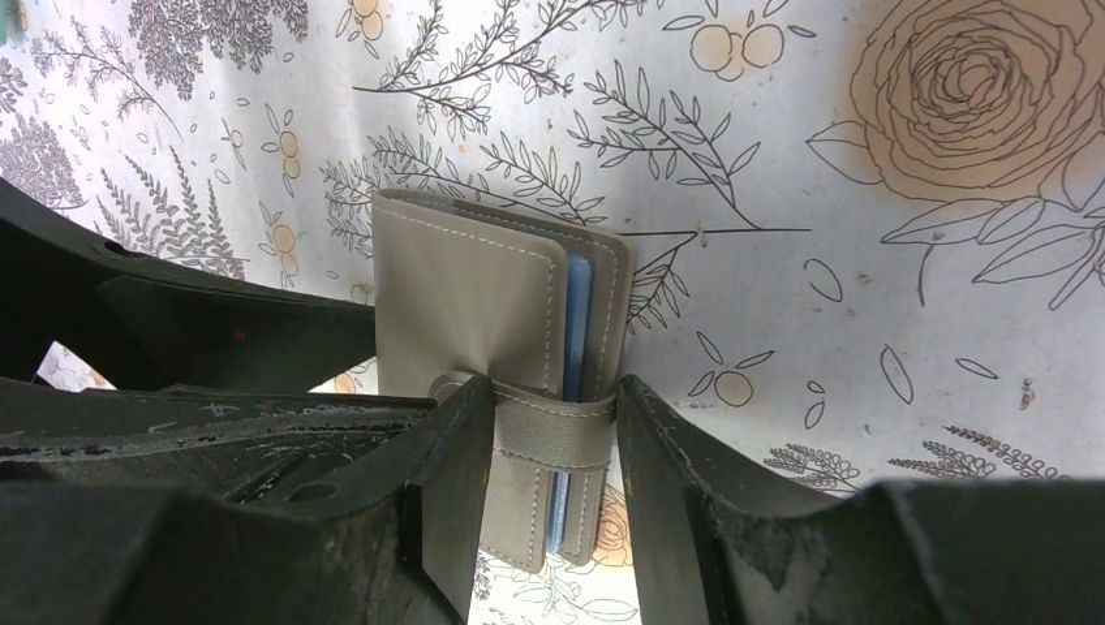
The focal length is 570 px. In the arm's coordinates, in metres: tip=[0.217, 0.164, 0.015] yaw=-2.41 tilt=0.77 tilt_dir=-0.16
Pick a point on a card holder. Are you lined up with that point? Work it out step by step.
Card holder: pixel (469, 257)
Where the gripper would land if lowered vertically: (554, 387)
Offset right in the picture ≈ -0.020 m
Offset up in the picture ≈ 0.034 m
Picture right, in the arm's axes = (cos(yaw), sin(yaw)) = (cos(-2.41), sin(-2.41)) = (-0.744, -0.668)
Picture up, in the arm's axes = (-sin(yaw), cos(yaw)) = (0.668, -0.744)
Move = offset right × picture right + offset up × picture up = -0.020 × (-0.744, -0.668) + 0.034 × (0.668, -0.744) = (0.038, -0.012) m
Target = tip + move = (0.217, 0.164) + (0.038, -0.012) = (0.255, 0.152) m
Distance to move = √(0.038² + (-0.012)²) = 0.040 m
Lined up (within 0.02 m)? 0.040 ≥ 0.02, so no
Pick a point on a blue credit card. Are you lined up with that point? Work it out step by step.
Blue credit card: pixel (581, 274)
Where the gripper would land if lowered vertically: (554, 387)
Offset right in the picture ≈ 0.010 m
Offset up in the picture ≈ 0.033 m
Picture right, in the arm's axes = (cos(yaw), sin(yaw)) = (cos(-2.41), sin(-2.41)) = (-0.744, -0.668)
Picture up, in the arm's axes = (-sin(yaw), cos(yaw)) = (0.668, -0.744)
Move = offset right × picture right + offset up × picture up = 0.010 × (-0.744, -0.668) + 0.033 × (0.668, -0.744) = (0.015, -0.031) m
Target = tip + move = (0.217, 0.164) + (0.015, -0.031) = (0.232, 0.133) m
Distance to move = √(0.015² + (-0.031)²) = 0.034 m
Lined up (within 0.02 m)? 0.034 ≥ 0.02, so no
